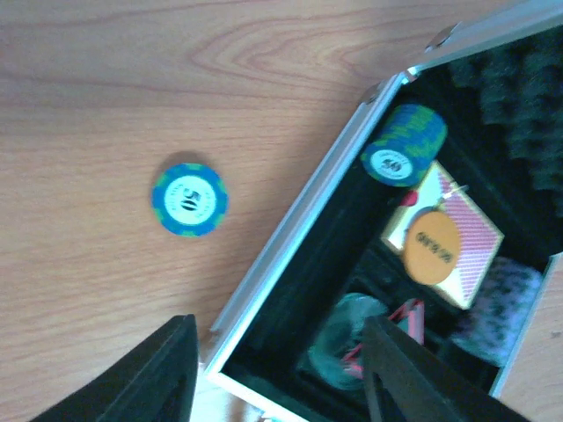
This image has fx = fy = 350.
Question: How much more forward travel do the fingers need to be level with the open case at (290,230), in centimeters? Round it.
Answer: 9 centimeters

